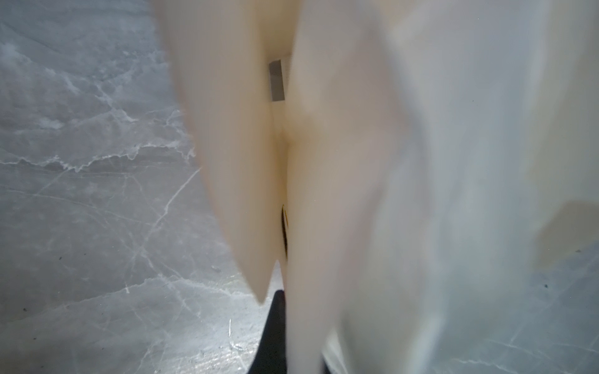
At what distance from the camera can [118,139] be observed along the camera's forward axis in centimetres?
13.2

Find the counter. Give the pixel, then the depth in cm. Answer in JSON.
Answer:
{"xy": [81, 194], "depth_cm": 13.3}

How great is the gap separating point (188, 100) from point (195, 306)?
0.126 meters

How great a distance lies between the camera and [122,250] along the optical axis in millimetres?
136

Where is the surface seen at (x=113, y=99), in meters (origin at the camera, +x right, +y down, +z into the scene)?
(-0.111, -0.048, 0.130)

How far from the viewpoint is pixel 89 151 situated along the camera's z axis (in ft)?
0.432

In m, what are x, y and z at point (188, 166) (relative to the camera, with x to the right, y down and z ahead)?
(-0.066, -0.009, 0.134)

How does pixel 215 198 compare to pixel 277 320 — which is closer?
pixel 277 320

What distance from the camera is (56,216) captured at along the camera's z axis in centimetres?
13.4

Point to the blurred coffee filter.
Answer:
(356,194)

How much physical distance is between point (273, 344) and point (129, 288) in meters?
0.127

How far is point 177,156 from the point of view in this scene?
133mm

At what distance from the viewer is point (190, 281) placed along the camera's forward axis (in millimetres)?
139

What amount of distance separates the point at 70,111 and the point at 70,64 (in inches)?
1.05

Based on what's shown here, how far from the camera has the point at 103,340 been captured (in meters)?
0.140

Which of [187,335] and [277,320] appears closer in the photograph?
[277,320]

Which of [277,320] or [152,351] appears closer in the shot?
[277,320]

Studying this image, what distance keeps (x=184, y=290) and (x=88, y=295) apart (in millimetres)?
63

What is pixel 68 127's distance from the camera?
0.428 feet
